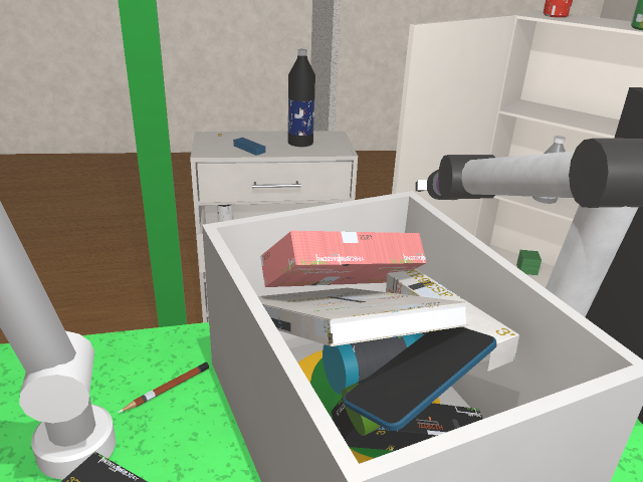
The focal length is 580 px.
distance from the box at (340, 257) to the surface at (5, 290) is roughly 0.332 m
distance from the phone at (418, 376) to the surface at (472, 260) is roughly 0.203 m
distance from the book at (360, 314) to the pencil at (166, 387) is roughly 0.349 m
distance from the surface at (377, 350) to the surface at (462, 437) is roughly 0.194 m
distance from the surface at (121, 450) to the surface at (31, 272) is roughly 0.252 m
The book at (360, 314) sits 0.532 m from the camera.
